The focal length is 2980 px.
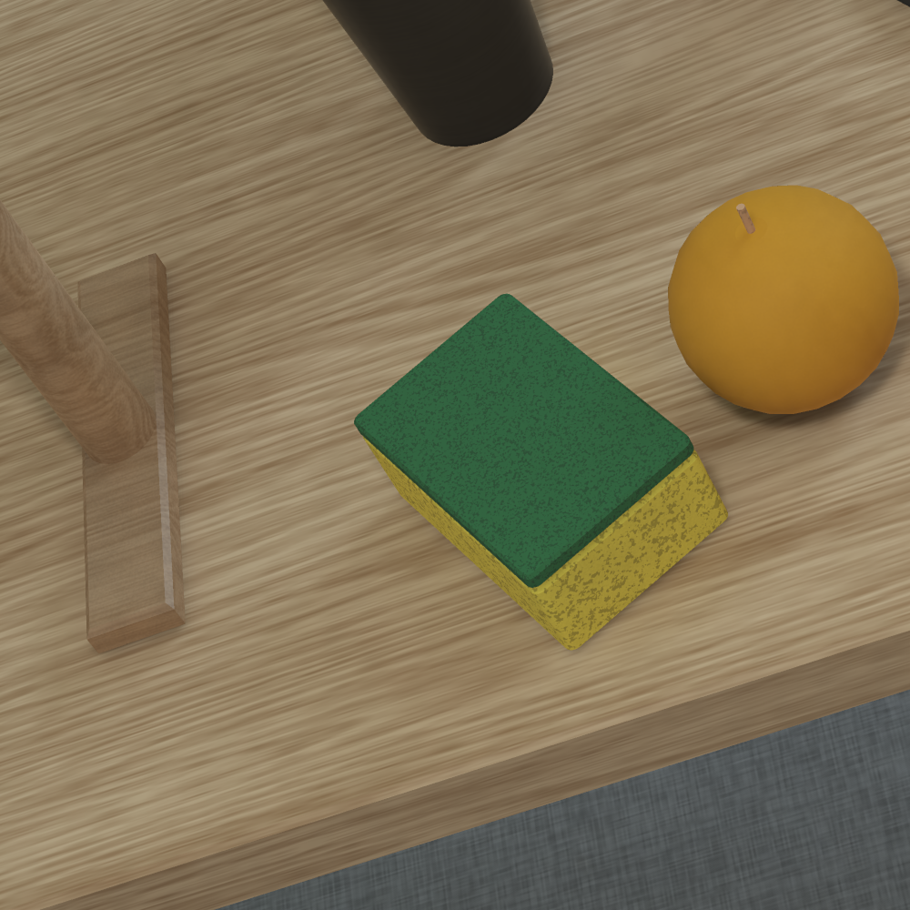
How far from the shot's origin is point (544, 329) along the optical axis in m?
0.891

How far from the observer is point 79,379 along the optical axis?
3.075 ft

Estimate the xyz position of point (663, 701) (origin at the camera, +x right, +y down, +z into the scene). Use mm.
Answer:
(59, 69, 839)

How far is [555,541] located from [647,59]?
0.234 metres

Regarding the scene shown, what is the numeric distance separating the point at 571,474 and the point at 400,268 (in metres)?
0.162

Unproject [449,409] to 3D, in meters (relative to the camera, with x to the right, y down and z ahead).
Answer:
(-0.002, -0.014, 0.885)

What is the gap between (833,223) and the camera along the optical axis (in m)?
0.849

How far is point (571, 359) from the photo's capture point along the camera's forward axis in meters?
0.879

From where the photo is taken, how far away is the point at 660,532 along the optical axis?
854 mm

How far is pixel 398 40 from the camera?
3.183ft

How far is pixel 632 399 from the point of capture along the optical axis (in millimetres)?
860

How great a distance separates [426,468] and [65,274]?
0.760 feet

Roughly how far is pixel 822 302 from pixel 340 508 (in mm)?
178

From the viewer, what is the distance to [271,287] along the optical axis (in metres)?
1.008

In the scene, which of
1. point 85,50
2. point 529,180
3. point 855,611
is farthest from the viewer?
point 85,50

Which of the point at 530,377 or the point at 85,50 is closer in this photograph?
the point at 530,377

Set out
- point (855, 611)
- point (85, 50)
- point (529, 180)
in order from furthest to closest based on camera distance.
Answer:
1. point (85, 50)
2. point (529, 180)
3. point (855, 611)

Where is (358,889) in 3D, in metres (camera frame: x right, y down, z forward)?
(-0.056, 0.252, 1.732)

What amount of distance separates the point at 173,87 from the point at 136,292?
114 mm

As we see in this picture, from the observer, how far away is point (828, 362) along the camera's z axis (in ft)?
2.776

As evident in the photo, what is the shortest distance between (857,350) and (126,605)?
242 mm

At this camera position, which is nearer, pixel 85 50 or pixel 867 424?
pixel 867 424
